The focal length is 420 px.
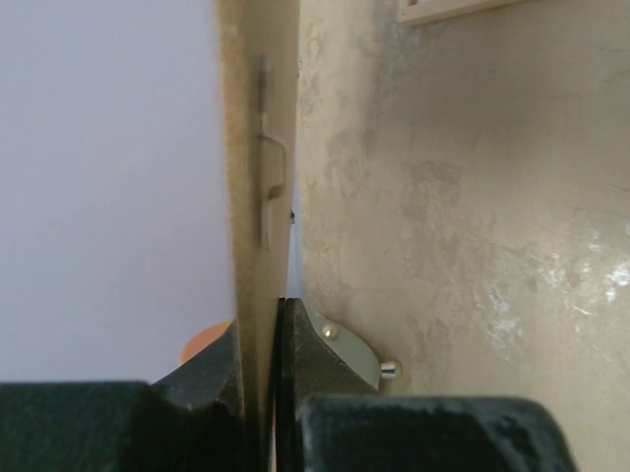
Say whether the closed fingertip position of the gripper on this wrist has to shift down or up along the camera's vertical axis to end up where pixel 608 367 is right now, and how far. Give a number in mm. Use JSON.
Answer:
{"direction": "down", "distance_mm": 85}

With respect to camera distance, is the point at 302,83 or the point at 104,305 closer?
the point at 104,305

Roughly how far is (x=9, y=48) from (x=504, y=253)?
58.2 cm

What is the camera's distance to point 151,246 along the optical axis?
0.583 meters

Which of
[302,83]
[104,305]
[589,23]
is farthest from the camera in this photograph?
[302,83]

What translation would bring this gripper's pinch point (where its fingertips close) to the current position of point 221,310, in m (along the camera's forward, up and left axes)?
(0.512, -0.090, 0.133)

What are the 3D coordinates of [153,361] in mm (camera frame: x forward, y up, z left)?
(597, -181, 234)

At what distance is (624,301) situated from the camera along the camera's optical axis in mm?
350

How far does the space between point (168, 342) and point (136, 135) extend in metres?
0.297

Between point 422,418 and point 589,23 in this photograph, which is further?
point 589,23

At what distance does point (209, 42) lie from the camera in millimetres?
609

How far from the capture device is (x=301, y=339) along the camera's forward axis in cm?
10.4

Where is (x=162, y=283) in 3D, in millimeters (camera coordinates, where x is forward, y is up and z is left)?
(597, -68, 218)

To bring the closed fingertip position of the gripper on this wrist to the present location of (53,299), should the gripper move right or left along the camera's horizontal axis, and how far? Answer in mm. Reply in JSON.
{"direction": "left", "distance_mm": 314}

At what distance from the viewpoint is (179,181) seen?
0.599 meters

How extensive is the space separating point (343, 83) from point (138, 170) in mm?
302

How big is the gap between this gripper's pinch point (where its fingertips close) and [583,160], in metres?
0.335

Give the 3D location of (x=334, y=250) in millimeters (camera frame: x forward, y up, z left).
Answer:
(629, -21, -28)

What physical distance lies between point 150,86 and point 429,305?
46.1cm

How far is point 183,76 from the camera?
590 mm

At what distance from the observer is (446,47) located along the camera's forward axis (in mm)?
452

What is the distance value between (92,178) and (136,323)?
8.06 inches

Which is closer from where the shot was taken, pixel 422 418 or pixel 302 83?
pixel 422 418

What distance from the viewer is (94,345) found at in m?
0.546

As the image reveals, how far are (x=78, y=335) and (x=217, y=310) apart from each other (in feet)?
0.646

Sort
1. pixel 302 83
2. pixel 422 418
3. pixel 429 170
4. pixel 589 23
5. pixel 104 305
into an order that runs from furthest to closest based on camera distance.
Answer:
pixel 302 83 > pixel 104 305 > pixel 429 170 > pixel 589 23 > pixel 422 418

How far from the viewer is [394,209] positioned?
0.532 meters
